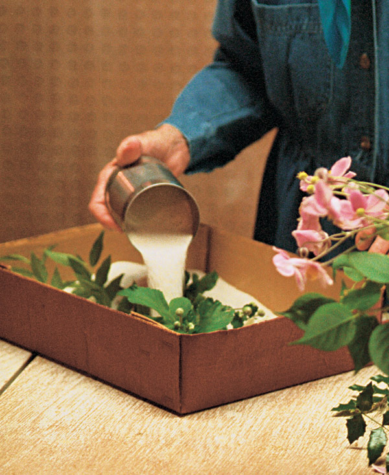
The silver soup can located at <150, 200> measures 7.7 centimeters across.
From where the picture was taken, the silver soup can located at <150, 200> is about 90.6 centimeters away.
